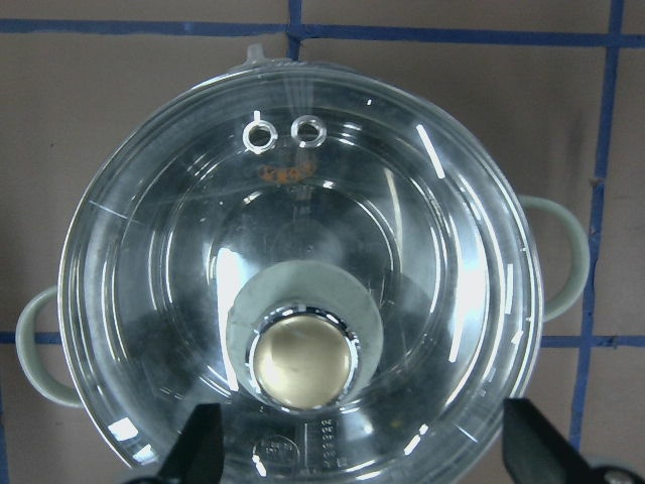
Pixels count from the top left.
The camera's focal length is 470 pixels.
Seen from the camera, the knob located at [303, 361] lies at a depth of 0.179 metres.
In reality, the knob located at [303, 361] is 0.037 metres wide.
